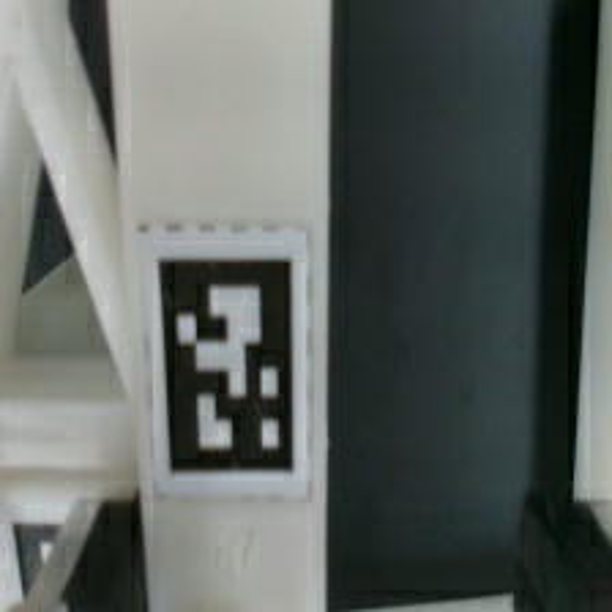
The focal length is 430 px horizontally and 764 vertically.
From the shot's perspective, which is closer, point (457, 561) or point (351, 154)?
point (351, 154)

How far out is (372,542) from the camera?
19.7cm

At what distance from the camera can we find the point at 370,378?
18.3 cm

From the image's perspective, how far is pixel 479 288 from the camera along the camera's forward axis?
0.577 feet

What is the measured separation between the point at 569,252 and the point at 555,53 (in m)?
0.04

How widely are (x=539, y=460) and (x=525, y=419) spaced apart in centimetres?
1.3

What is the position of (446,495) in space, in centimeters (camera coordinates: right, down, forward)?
(6.1, 4.9, 19.2)

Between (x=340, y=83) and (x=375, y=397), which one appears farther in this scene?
(x=375, y=397)

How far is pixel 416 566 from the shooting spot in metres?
0.20

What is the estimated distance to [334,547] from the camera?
197 mm

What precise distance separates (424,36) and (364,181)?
0.120ft

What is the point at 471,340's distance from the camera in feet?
0.59

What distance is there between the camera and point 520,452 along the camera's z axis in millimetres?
188

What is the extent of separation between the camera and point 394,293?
0.18m

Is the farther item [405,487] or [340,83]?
[405,487]

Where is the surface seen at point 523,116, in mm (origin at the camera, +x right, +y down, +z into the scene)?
(81, -39, 164)

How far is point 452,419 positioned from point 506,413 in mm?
23

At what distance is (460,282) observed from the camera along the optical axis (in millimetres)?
176

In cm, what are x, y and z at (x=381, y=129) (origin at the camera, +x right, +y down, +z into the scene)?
(2.7, -3.7, 16.6)

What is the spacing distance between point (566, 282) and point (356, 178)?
0.291 ft
